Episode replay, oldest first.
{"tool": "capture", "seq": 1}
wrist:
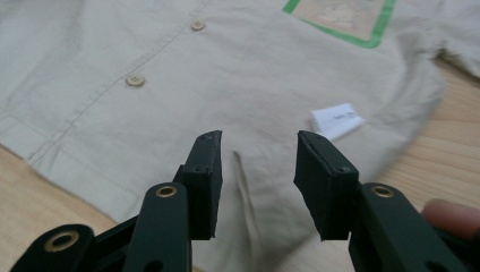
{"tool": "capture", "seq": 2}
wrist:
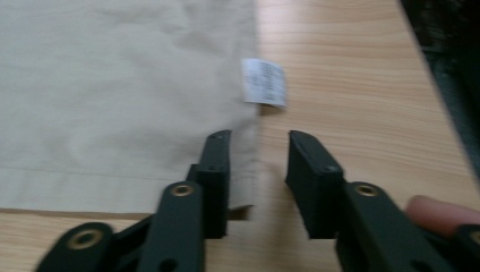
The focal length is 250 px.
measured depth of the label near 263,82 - 14 centimeters.
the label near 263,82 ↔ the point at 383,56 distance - 9 centimeters.
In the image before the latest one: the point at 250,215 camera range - 14 centimeters.
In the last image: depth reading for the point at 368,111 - 14 centimeters.
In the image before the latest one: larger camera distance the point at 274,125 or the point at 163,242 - The point at 274,125.
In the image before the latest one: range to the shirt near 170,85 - 18 centimeters.
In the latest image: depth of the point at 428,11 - 137 centimeters.
